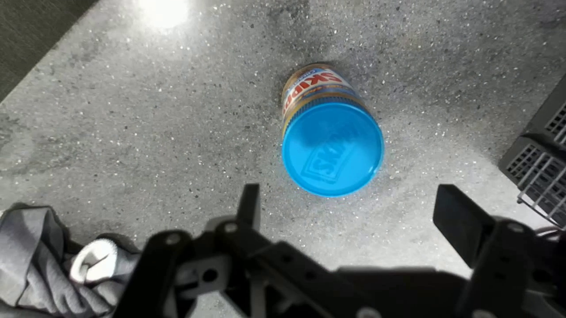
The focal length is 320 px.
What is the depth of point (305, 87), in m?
0.27
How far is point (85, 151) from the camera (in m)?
0.37
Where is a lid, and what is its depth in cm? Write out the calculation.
Pixel: (333, 150)
Edges: (299, 185), (365, 111)
Size in the image = √((365 − 299)² + (185 − 111)²) = 99 px
Actual size ≈ 7.1 cm
Depth = focal length × actual size ÷ size in the image = 320 × 7.1 ÷ 99 = 22.9 cm
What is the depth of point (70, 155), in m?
0.37
